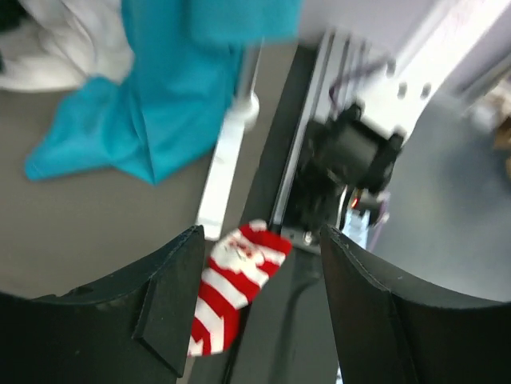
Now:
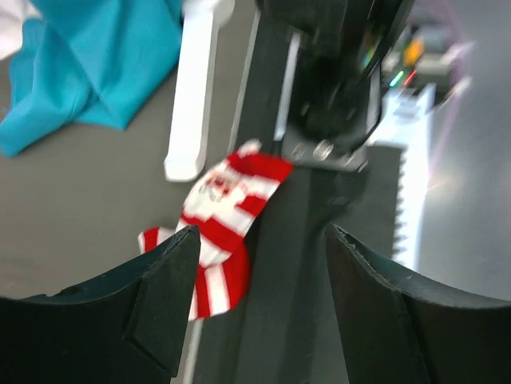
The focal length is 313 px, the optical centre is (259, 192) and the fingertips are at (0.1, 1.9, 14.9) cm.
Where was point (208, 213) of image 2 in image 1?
[237, 268]
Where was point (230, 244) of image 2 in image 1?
[253, 293]
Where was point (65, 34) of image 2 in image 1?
[143, 105]
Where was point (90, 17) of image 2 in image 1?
[174, 104]
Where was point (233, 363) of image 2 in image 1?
out of view
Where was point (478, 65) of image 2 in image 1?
[393, 207]
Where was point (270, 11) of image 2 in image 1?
[318, 154]
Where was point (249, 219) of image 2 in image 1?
[267, 277]
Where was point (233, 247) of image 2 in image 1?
[255, 294]
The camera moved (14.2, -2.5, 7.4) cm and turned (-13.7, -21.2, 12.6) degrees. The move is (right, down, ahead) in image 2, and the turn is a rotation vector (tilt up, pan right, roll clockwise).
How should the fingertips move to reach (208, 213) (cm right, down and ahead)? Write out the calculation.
In image 1: (237, 268)
Lens distortion: small
Corrected for the turn = (237, 268) rotated by (13.7, 21.2, -12.6) degrees = (364, 183)
Shift in x = 364 - 208 = 156 px
Pixels from centre = 364 - 259 = 105 px
Depth = (focal length · move right - pixels from centre · move ahead) / shift = (313 · 14.2 - 105 · 7.4) / 156 = (4444.6 - 777) / 156 = 3667.6 / 156 = 23.5 cm
Right of the camera = (x - centre x) · depth / focal length = (208 - 259) · 23.5 / 313 = -3.8 cm
Down from the camera = (y - centre y) · depth / focal length = (213 - 192) · 23.5 / 313 = 1.6 cm
From the fingertips = (right, down, depth) - fingertips = (-3.8, 1.6, 23.5) - (0.1, 1.9, 14.9) = (-3.9, -0.3, 8.6) cm
Between the fingers? no
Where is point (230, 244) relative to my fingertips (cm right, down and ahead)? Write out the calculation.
In image 1: (253, 293)
Lens distortion: small
Corrected for the turn = (253, 293) rotated by (13.7, 21.2, -12.6) degrees = (386, 205)
Shift in x = 386 - 230 = 156 px
Pixels from centre = 386 - 259 = 127 px
Depth = (focal length · move right - pixels from centre · move ahead) / shift = (313 · 14.2 - 127 · 7.4) / 156 = (4444.6 - 939.8) / 156 = 3504.8 / 156 = 22.5 cm
Right of the camera = (x - centre x) · depth / focal length = (230 - 259) · 22.5 / 313 = -2.1 cm
Down from the camera = (y - centre y) · depth / focal length = (244 - 192) · 22.5 / 313 = 3.7 cm
From the fingertips = (right, down, depth) - fingertips = (-2.1, 3.7, 22.5) - (0.1, 1.9, 14.9) = (-2.2, 1.8, 7.6) cm
Between the fingers? no
